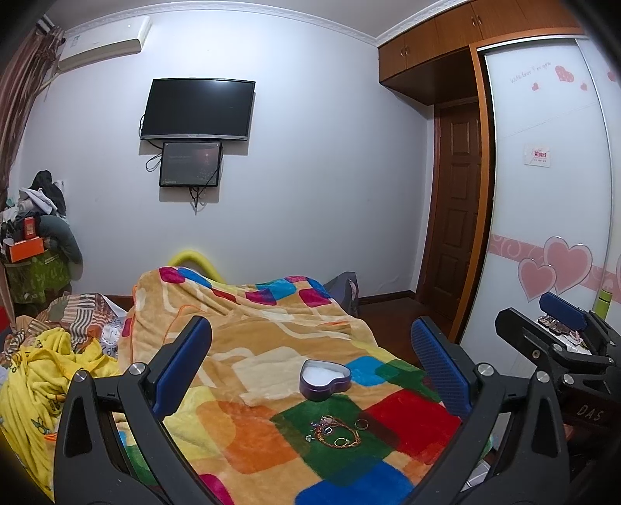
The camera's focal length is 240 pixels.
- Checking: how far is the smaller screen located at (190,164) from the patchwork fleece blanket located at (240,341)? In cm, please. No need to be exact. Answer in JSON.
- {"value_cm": 121}
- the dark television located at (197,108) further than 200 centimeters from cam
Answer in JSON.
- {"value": false}
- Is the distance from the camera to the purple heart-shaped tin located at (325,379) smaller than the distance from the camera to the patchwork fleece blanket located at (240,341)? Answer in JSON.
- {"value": true}
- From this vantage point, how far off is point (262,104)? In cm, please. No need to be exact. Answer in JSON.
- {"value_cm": 141}
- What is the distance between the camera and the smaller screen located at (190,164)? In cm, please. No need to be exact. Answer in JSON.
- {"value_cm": 127}
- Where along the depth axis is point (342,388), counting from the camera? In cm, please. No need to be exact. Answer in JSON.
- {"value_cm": 39}
